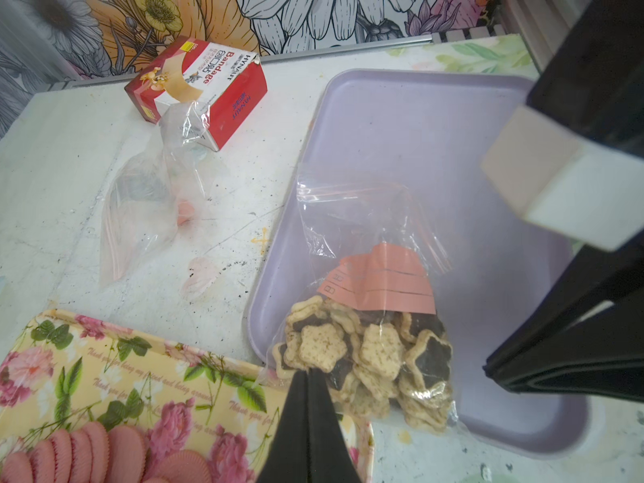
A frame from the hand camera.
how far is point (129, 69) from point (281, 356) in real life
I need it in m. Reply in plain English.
Close to 0.568 metres.
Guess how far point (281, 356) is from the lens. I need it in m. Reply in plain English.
0.182 metres from the camera.
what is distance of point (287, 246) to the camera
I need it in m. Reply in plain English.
I'd say 0.243 metres.
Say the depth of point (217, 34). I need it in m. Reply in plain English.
Somewhere near 0.415 metres.
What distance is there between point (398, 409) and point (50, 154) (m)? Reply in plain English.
approx 0.495 metres
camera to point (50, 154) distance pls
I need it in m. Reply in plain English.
Roughly 0.345 metres from the viewpoint.
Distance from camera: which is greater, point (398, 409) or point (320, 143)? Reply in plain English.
I think point (320, 143).
